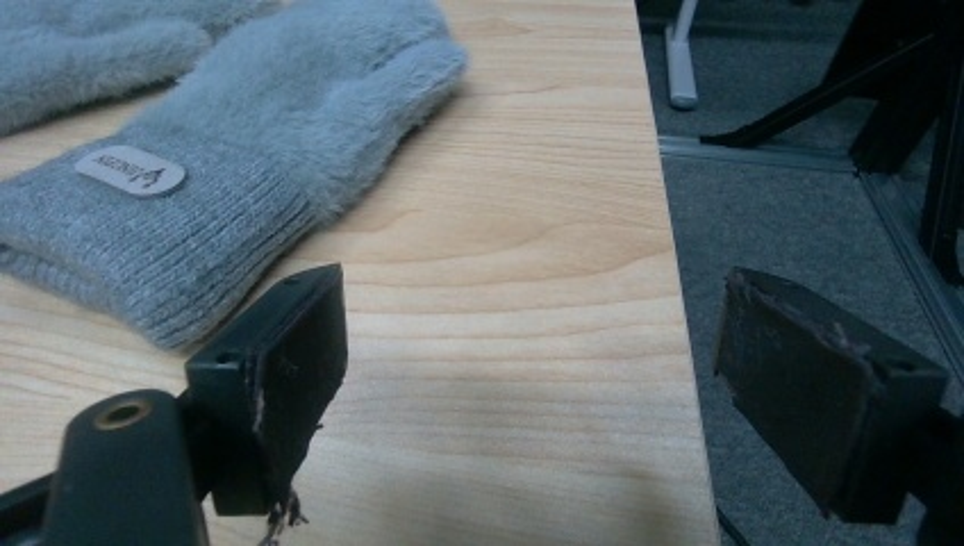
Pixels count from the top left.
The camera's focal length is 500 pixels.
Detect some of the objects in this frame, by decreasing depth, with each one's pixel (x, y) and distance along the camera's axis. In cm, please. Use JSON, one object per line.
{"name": "white metal leg", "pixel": [683, 87], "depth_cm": 105.1}
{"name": "gray knitted glove", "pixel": [60, 55], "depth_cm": 21.8}
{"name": "gray knitted glove", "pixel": [164, 224], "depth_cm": 13.3}

